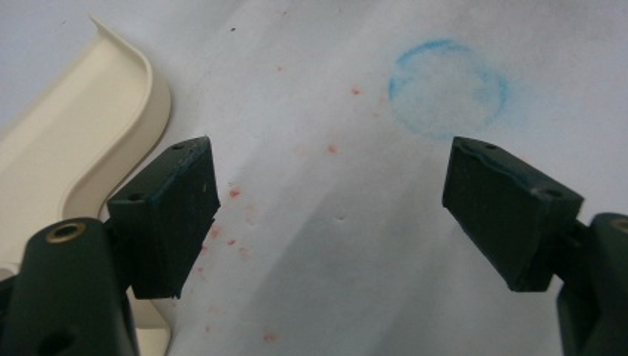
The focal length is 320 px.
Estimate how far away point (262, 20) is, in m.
0.172
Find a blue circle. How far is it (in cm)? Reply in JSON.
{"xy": [448, 92], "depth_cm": 13.0}
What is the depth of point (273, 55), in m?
0.161
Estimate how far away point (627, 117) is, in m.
0.111
